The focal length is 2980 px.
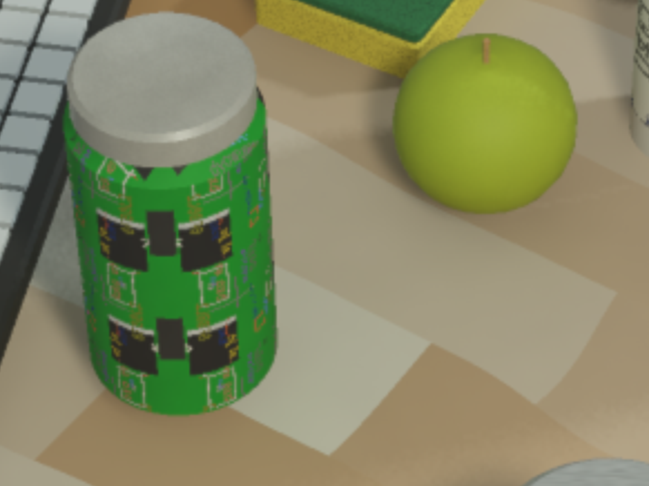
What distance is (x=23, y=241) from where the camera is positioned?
3.510ft

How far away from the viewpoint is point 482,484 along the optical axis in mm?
1007

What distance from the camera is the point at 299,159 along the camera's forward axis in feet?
3.660

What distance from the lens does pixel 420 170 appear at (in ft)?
3.502

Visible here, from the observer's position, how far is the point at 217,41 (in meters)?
0.960

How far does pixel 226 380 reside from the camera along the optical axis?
101.6 centimetres
